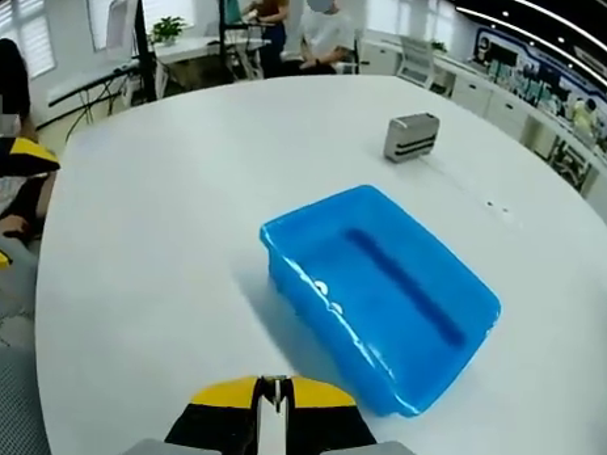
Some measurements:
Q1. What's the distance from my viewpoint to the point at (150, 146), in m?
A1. The camera is 0.402 m from the point at (150, 146).

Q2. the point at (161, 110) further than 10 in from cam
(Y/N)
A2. Y

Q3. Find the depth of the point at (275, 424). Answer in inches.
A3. 5.8 in.

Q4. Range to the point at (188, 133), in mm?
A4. 436 mm, roughly.

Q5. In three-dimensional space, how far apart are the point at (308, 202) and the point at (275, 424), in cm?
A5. ~22.9 cm

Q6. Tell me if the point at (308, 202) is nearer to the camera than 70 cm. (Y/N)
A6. Y

